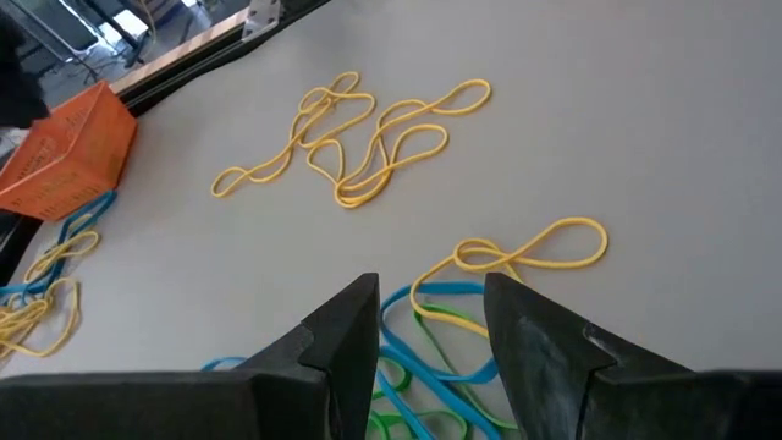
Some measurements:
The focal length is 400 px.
what sideways move puts the gripper in line with the orange basket at (64, 166)? (in centimetres)

left: 33.0

How far forward is the orange basket at (64, 166), measured from the fingertips along where the gripper points? (in centimetres) Digits only.

27.5

